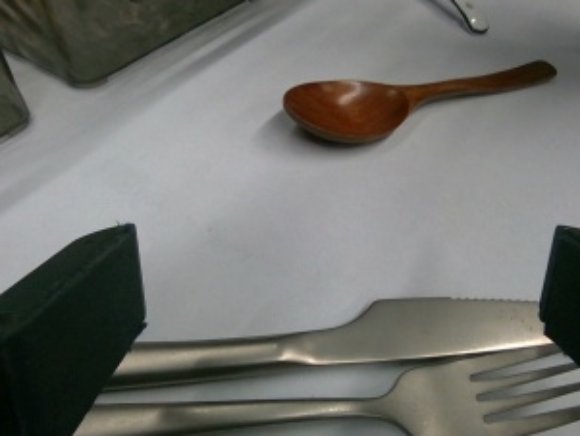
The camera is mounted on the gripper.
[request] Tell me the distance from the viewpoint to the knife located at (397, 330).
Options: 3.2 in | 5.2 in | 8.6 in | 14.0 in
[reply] 5.2 in
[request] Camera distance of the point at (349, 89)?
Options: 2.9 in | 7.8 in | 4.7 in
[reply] 7.8 in
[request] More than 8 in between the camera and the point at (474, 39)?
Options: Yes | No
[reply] Yes
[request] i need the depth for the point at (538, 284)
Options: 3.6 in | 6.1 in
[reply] 6.1 in
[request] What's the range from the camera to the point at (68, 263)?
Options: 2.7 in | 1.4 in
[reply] 2.7 in
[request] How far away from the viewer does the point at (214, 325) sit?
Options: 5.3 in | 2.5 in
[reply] 5.3 in
